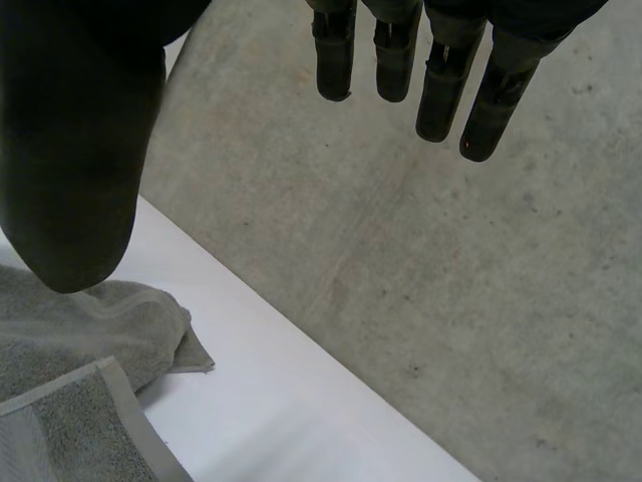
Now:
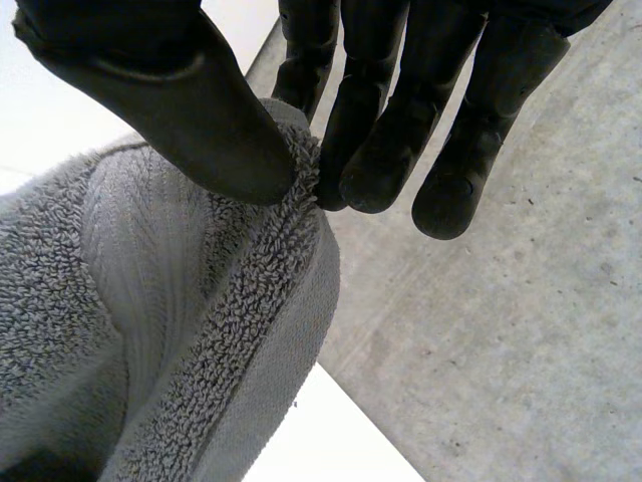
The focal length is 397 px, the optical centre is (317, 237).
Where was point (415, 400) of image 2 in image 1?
[376, 336]
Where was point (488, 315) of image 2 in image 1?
[433, 252]
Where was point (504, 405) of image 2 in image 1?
[452, 328]
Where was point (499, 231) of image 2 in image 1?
[437, 175]
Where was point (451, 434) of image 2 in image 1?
[410, 360]
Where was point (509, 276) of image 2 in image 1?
[448, 214]
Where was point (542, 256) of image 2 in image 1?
[475, 193]
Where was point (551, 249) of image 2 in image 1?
[482, 186]
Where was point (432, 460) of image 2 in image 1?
[395, 386]
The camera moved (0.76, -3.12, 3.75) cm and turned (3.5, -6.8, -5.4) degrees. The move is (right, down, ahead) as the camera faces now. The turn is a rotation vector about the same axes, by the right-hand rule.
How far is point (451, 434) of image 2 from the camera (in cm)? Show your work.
Match in image 1: (410, 360)
Lens distortion: small
Corrected for the turn = (410, 360) rotated by (-3.5, 6.8, 5.4) degrees = (450, 403)
Disparity in y = 403 - 434 = -31 px
Pixels from centre = 403 - 237 = 166 px
Depth = (focal length * move down - pixels from centre * move ahead) / disparity = (397 * (-3.12) - 166 * 3.75) / (-31) = (-1238.64 - 622.5) / (-31) = -1861.14 / (-31) = 60.0 cm
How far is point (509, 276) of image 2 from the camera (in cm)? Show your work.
Match in image 1: (448, 214)
Lens distortion: small
Corrected for the turn = (448, 214) rotated by (-3.5, 6.8, 5.4) degrees = (503, 253)
Disparity in y = 253 - 276 = -23 px
Pixels from centre = 253 - 237 = 16 px
Depth = (focal length * move down - pixels from centre * move ahead) / disparity = (397 * (-3.12) - 16 * 3.75) / (-23) = (-1238.64 - 60) / (-23) = -1298.64 / (-23) = 56.5 cm
